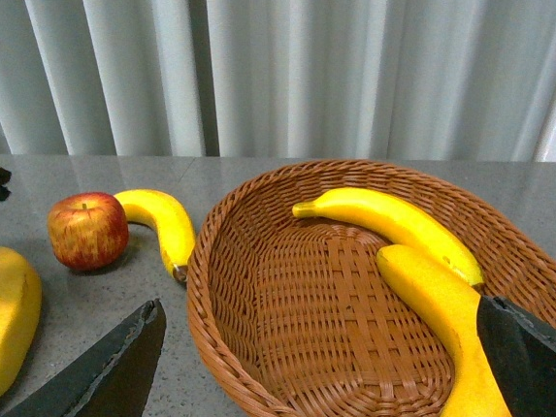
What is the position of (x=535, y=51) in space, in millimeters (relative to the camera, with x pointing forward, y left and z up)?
(557, -370, 225)

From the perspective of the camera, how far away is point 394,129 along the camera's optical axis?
2.118ft

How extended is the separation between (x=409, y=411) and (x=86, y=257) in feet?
0.94

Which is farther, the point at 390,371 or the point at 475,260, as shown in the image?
the point at 475,260

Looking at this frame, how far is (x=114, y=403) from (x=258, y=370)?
18.7 centimetres

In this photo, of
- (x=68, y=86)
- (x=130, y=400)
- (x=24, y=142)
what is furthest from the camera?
(x=24, y=142)

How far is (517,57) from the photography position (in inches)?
22.27

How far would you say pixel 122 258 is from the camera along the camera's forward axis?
0.39m

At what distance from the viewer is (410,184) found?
402 mm

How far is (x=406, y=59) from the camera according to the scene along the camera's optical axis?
0.59 m

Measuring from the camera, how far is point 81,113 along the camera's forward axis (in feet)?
2.08

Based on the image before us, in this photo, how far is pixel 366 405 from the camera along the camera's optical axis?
9.06 inches

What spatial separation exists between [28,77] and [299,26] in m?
0.43

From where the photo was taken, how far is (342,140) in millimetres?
657

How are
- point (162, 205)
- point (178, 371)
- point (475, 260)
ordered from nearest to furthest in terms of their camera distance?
point (178, 371) < point (475, 260) < point (162, 205)

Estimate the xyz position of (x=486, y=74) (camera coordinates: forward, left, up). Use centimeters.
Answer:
(58.4, -31.5, 20.3)

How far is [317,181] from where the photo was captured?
0.42m

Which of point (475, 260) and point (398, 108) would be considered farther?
point (398, 108)

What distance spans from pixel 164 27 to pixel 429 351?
53.4 cm

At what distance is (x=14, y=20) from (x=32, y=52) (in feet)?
0.15

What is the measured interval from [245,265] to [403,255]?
5.23 inches

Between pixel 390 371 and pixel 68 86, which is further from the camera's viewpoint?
pixel 68 86

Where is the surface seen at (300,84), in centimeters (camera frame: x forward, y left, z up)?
(58.9, -3.4, 18.7)
